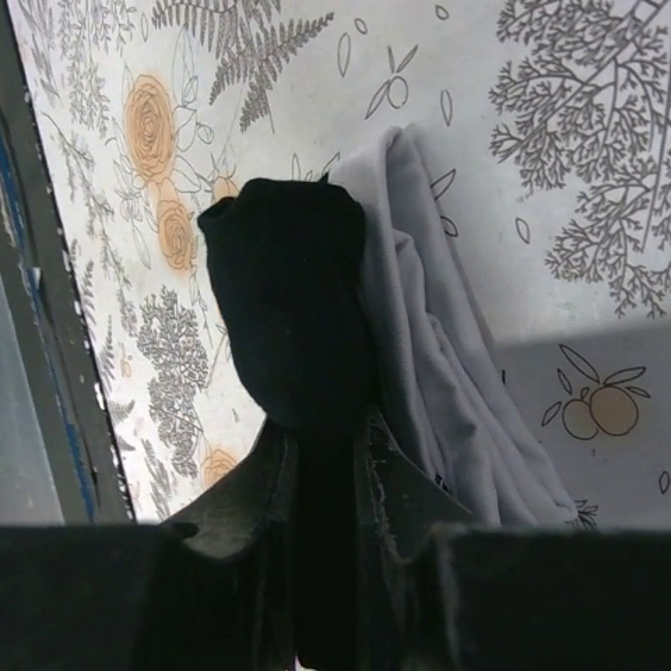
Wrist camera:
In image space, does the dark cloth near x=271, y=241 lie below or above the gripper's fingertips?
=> above
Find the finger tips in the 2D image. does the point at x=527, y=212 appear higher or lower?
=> higher
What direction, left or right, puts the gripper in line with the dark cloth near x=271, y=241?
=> left
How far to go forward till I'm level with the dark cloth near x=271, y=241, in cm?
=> 1.6 cm
